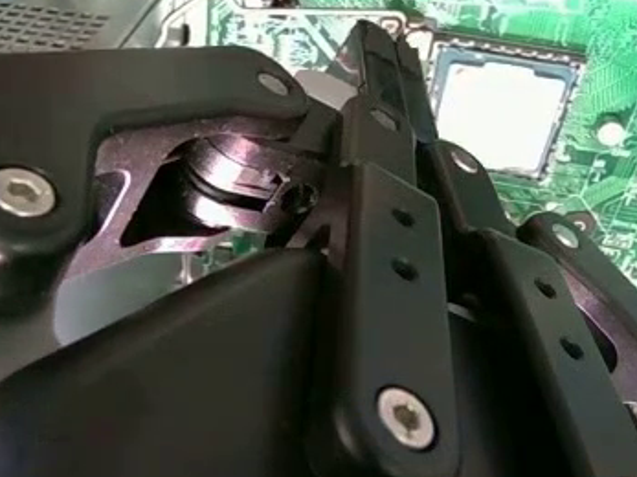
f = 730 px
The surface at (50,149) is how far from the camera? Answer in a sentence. In camera coordinates, the surface at (50,149) has a depth of 8.0 centimetres.
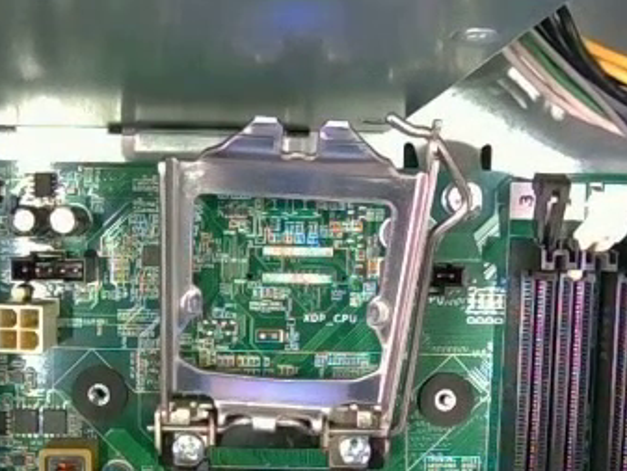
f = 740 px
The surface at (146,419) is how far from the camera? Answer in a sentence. In camera coordinates, the surface at (146,419) has a depth of 15.3 centimetres.
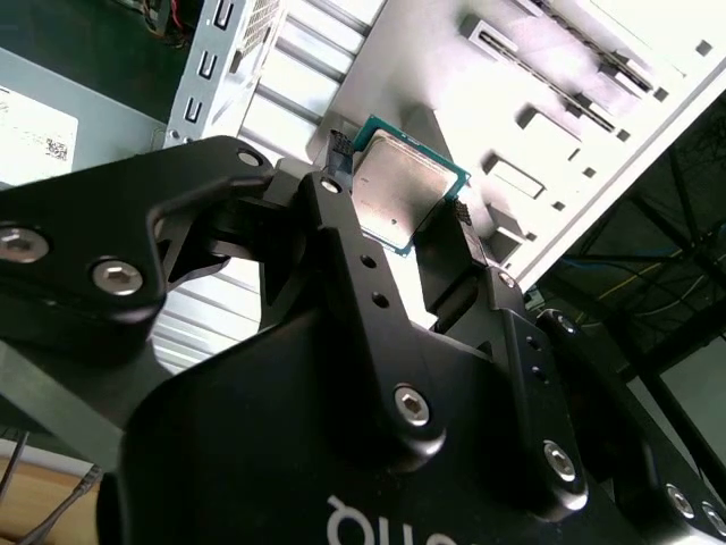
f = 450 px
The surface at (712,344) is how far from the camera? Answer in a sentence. In camera coordinates, the surface at (712,344) has a depth of 122.3 centimetres.
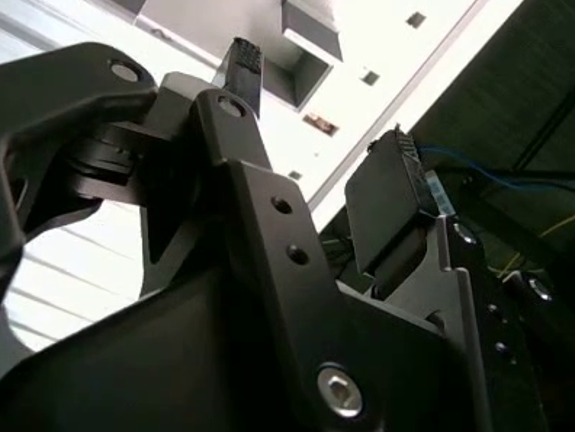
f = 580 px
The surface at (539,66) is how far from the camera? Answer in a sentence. In camera coordinates, the surface at (539,66) has a depth of 119.7 centimetres.
